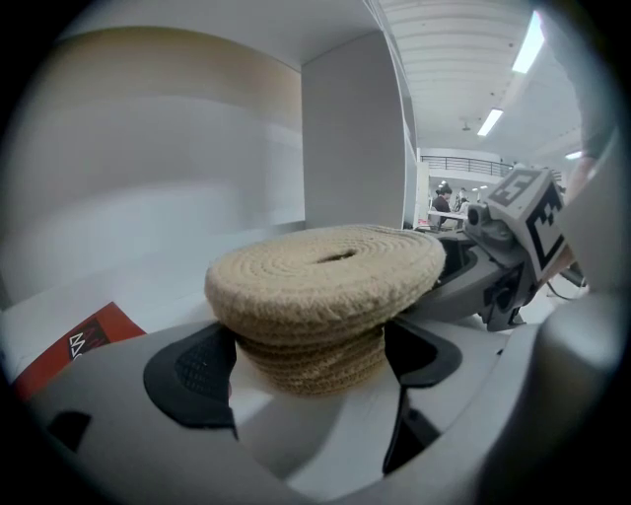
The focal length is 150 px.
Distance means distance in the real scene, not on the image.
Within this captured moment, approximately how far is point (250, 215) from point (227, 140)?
19.5 cm

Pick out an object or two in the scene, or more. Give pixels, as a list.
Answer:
- container (325, 285)

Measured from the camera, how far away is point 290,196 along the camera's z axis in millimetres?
462

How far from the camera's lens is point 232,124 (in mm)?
263

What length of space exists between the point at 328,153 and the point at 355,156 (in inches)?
2.34

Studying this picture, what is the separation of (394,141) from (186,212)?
16.11 inches

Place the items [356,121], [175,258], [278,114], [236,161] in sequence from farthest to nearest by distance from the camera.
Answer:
[278,114] > [236,161] > [175,258] > [356,121]

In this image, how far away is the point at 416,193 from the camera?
0.387 metres

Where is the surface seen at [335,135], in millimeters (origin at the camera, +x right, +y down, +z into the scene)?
(42, -224, 247)

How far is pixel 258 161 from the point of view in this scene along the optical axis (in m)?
0.348

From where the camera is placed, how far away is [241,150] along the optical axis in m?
0.303

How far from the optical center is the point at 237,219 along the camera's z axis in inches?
13.53

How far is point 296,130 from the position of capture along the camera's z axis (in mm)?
411

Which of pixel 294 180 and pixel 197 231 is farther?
pixel 294 180

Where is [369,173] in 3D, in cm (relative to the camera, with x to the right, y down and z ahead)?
(9.6, -13.5, 23.4)

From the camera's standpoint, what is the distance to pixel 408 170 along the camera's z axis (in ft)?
1.219

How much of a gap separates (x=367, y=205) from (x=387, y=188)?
47mm
